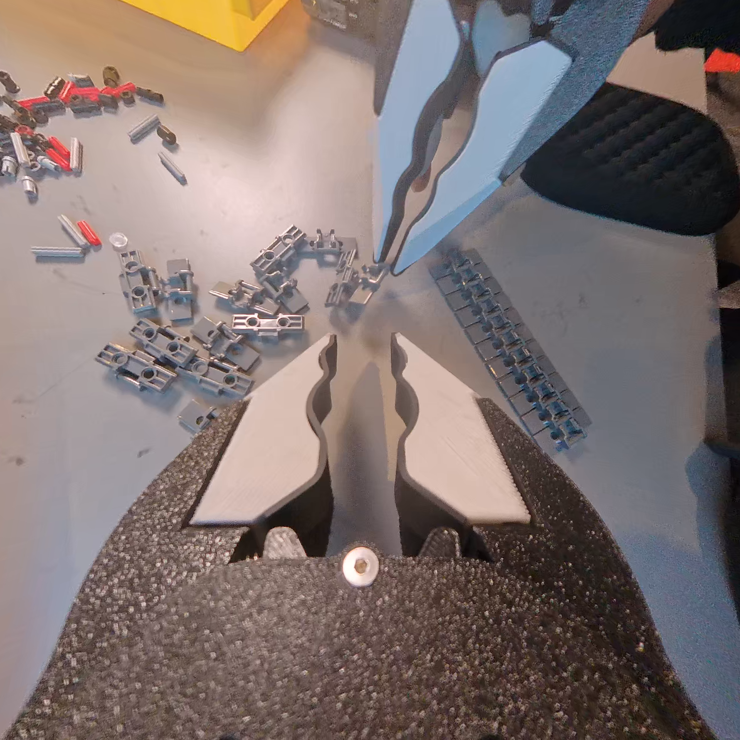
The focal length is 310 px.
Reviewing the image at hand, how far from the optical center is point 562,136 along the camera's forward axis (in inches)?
8.91

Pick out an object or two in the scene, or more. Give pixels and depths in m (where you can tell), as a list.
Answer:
- yellow box (240, 20): 0.219 m
- long assembled track strip (508, 348): 0.189 m
- black mesh chair (640, 160)

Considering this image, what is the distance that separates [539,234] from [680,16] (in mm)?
121

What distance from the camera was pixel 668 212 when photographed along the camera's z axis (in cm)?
22.9

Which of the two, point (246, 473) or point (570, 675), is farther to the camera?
point (246, 473)

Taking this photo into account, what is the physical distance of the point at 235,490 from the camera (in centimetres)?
6.8

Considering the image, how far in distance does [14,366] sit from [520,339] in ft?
0.89

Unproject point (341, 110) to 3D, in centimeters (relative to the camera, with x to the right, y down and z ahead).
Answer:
(-2.2, -19.6, 23.4)

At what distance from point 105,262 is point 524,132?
0.718ft

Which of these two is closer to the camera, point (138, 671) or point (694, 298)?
point (138, 671)

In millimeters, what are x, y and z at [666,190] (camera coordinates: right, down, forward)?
(214, -130, 224)

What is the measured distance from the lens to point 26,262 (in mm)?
168

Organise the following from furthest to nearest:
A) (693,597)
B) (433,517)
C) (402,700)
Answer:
1. (693,597)
2. (433,517)
3. (402,700)

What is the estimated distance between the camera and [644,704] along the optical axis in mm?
39

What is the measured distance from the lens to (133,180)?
19.2 centimetres

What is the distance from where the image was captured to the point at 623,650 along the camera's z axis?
46 millimetres

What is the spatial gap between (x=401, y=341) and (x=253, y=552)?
0.09 metres

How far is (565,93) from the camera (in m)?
0.12
